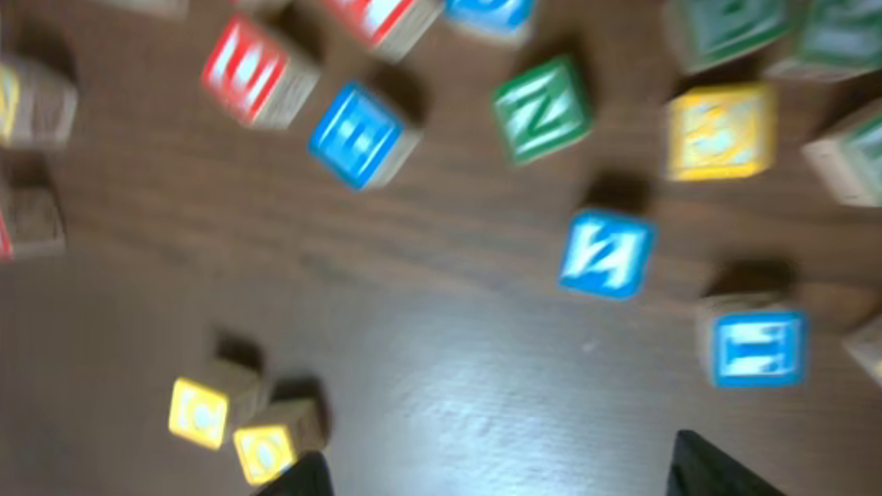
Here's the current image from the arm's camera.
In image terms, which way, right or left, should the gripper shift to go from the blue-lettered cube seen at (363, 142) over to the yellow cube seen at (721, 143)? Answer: right
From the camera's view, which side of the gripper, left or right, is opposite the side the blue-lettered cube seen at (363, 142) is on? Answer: right
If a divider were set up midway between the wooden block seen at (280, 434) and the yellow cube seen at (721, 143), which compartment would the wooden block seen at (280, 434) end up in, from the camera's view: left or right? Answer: left
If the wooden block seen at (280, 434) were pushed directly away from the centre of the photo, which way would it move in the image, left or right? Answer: left
